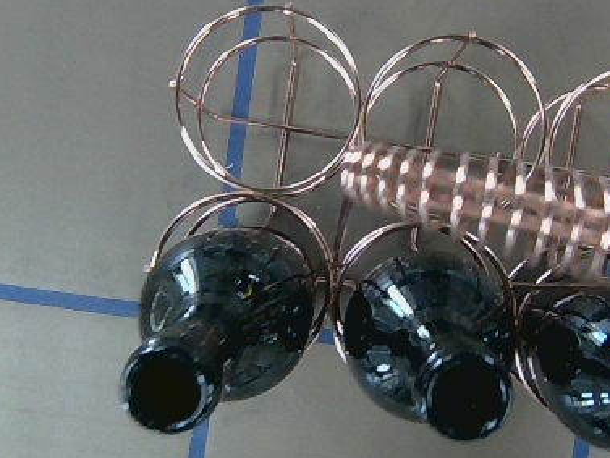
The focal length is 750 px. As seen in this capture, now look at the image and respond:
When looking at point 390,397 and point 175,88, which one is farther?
point 175,88

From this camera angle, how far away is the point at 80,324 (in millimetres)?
475

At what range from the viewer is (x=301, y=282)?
1.013 feet

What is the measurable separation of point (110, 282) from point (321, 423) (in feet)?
0.517

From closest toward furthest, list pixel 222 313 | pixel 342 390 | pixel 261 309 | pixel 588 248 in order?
pixel 588 248, pixel 222 313, pixel 261 309, pixel 342 390

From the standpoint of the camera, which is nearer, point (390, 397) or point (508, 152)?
point (390, 397)

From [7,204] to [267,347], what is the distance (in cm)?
25.9

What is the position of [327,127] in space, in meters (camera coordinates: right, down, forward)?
(0.014, -0.062, 0.460)

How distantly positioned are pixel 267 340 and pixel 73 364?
0.232 m

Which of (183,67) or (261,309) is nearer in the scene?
(261,309)

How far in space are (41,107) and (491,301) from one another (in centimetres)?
31.2

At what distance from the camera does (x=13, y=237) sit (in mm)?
476

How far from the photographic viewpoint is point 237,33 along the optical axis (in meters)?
0.463

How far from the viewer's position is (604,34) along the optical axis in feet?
1.470

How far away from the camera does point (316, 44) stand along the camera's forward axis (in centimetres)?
46.0

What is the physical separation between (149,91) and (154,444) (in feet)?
0.720

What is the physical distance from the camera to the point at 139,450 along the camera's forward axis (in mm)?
474

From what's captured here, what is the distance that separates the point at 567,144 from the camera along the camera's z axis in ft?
1.479

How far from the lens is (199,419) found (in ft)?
0.704

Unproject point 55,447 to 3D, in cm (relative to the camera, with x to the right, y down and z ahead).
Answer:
(-15.6, 13.7, 47.8)

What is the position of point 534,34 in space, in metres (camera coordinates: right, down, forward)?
(0.140, -0.119, 0.451)

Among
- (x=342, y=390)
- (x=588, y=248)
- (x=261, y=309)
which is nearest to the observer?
(x=588, y=248)
